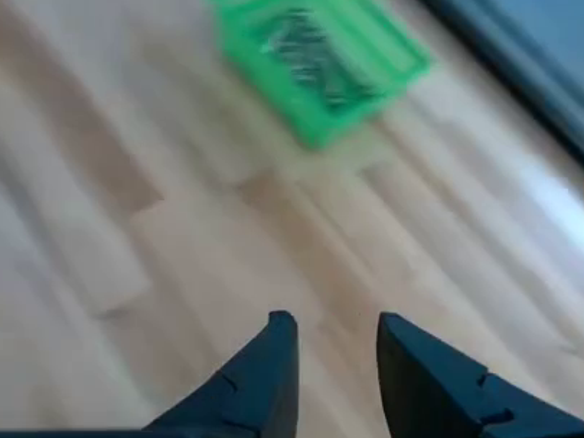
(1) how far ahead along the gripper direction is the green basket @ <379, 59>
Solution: 327 millimeters
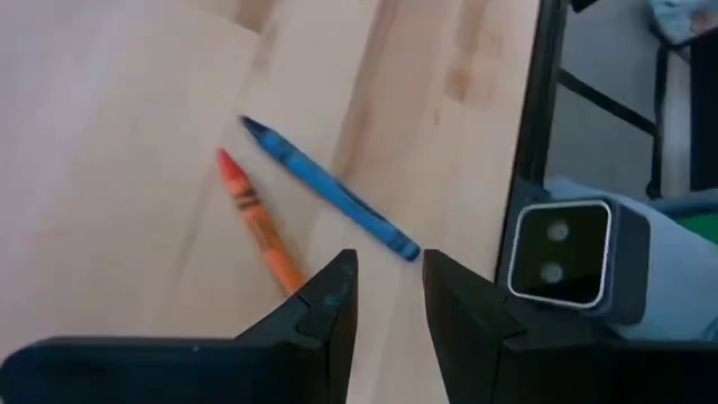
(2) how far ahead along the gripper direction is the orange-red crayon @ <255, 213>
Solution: 30 millimeters
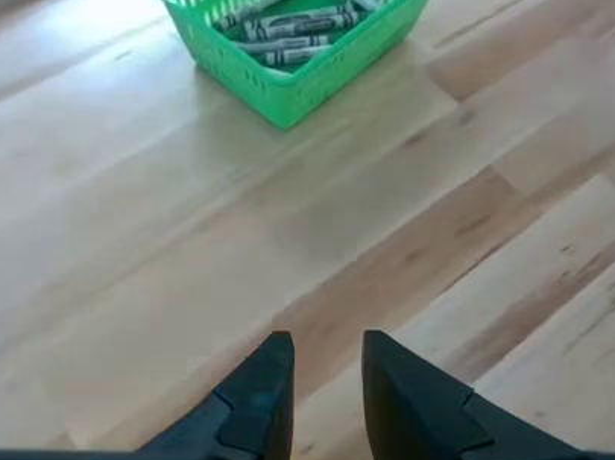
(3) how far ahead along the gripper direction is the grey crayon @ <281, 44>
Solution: 260 millimeters
